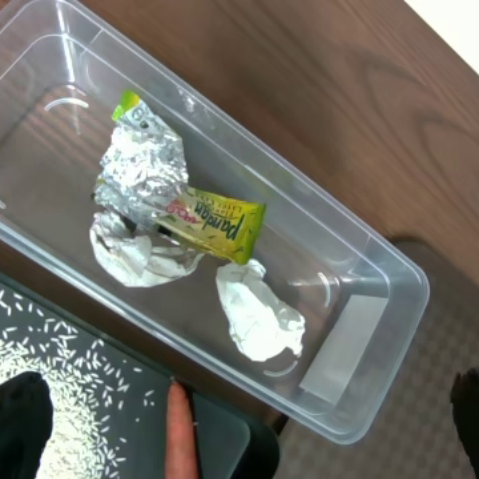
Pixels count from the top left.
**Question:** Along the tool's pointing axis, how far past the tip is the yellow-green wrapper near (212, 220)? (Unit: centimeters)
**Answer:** roughly 22.5 centimeters

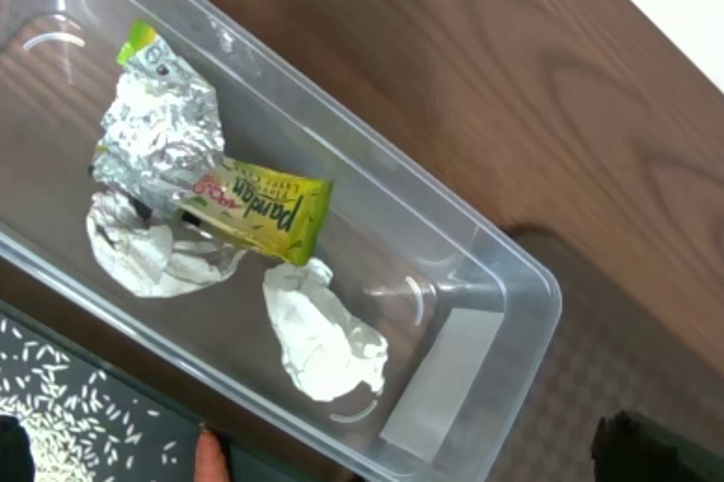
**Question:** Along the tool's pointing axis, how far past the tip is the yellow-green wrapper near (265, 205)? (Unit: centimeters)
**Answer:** roughly 22.5 centimeters

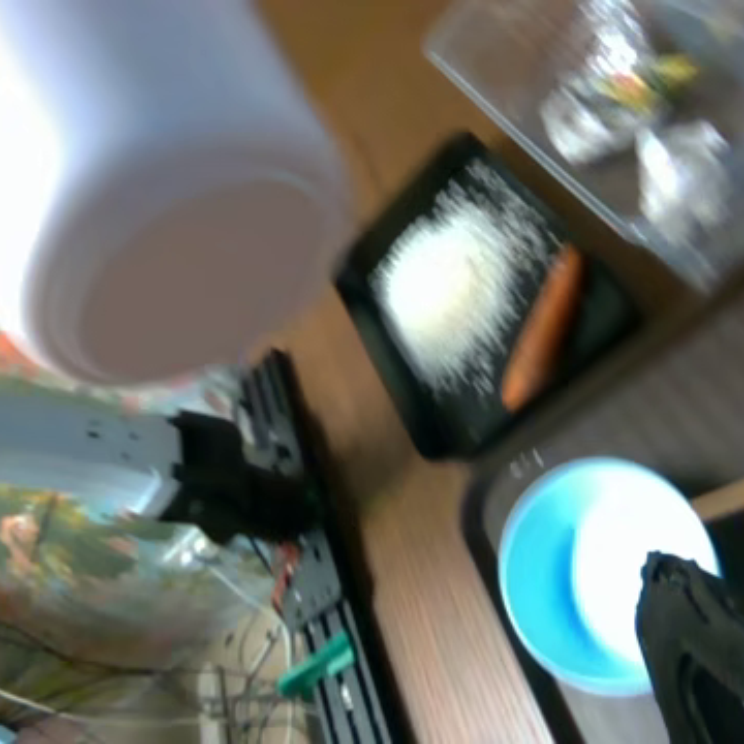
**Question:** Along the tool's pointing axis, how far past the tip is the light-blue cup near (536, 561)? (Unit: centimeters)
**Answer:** roughly 25.9 centimeters

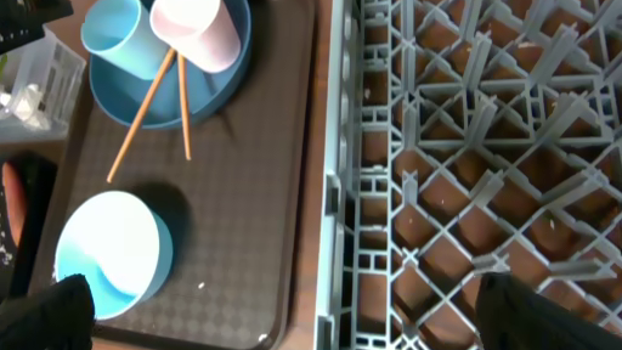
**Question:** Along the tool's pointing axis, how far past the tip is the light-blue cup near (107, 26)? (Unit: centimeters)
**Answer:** roughly 38.6 centimeters

